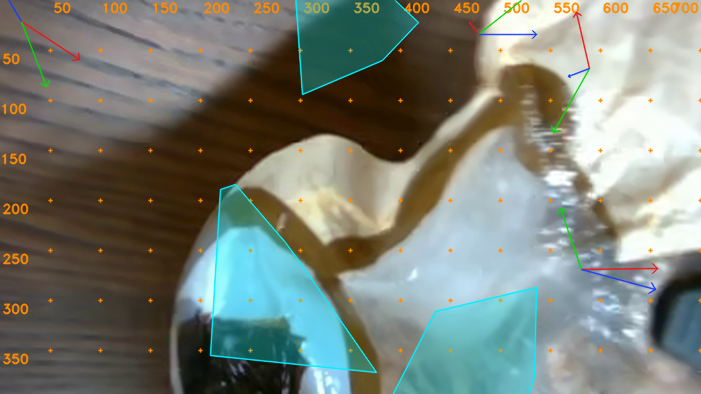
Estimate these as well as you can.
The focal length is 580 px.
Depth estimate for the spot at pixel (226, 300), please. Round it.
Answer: 0.08 m
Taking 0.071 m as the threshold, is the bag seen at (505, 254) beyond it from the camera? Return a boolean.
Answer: true
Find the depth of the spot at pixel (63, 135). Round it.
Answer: 0.15 m
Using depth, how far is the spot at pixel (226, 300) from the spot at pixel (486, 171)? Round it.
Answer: 0.05 m
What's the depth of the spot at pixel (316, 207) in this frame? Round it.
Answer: 0.10 m
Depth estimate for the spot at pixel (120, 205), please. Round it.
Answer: 0.15 m
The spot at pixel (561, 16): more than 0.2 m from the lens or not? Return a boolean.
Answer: false
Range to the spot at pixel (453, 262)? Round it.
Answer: 0.10 m
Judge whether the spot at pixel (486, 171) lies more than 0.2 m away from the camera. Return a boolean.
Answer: false
